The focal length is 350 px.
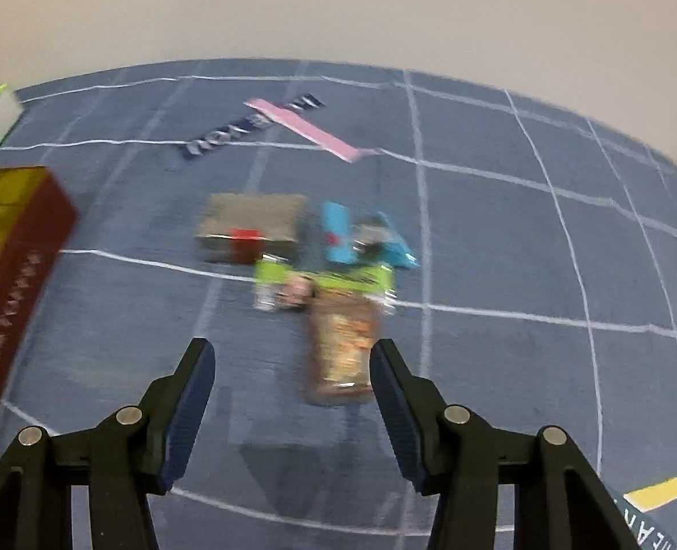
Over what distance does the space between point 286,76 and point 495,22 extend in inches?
9.80

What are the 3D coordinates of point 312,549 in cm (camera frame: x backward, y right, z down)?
(-13.0, -0.7, 13.0)

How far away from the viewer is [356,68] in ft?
1.160

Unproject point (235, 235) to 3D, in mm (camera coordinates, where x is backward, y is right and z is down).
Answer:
(-190, -57, -22)

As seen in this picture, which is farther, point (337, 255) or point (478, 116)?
point (478, 116)

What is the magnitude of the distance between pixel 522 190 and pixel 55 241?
1.221 feet

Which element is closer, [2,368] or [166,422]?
[166,422]

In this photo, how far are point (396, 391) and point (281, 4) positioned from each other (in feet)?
1.320

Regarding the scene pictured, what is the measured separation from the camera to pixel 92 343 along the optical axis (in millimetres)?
174

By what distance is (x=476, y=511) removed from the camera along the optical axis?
2.00 inches

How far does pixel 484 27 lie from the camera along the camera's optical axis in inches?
11.74

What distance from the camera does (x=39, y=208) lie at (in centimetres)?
17.8

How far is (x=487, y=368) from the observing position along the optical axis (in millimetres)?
184

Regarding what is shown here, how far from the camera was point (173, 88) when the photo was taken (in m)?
0.326

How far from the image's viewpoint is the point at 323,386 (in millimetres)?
155

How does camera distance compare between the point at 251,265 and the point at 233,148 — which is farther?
the point at 233,148

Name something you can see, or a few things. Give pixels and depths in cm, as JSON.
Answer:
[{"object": "grey-brown box", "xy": [249, 225], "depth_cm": 19.3}, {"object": "blue pack", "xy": [349, 233], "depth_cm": 19.7}, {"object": "brown snack pack", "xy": [341, 355], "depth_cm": 16.3}, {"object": "pink strip", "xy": [303, 128], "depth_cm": 28.4}, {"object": "gold-lined tin tray", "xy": [23, 233], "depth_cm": 16.4}]

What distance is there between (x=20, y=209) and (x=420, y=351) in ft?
0.896
